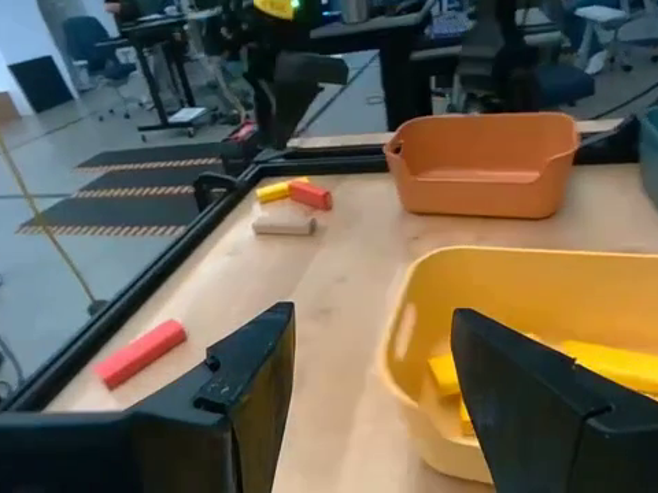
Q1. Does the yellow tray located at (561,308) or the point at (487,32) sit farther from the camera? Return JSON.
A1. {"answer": "point at (487,32)"}

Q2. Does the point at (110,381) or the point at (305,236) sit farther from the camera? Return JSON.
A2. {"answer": "point at (305,236)"}

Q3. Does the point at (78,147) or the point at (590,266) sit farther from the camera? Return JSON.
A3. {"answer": "point at (78,147)"}

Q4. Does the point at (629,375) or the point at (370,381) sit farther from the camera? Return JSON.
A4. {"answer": "point at (370,381)"}

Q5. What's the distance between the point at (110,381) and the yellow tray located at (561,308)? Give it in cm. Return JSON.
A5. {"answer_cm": 35.6}

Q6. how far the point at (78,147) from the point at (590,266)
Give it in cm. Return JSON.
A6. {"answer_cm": 522.1}

